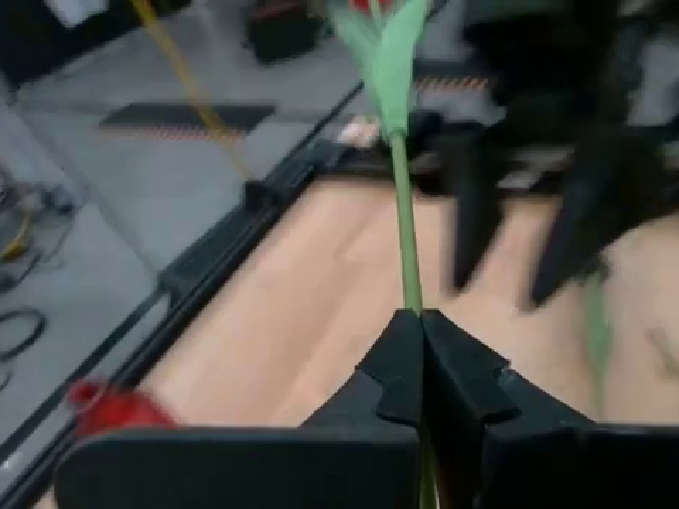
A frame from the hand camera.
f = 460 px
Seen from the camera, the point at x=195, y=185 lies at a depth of 262.2 centimetres.
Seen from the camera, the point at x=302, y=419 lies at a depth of 40.6 centimetres.
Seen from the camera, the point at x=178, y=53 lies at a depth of 471.2 centimetres.
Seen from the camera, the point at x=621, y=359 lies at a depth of 37.3 centimetres.
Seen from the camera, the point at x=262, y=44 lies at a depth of 380.0 centimetres.
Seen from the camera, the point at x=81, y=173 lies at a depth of 308.8 centimetres.
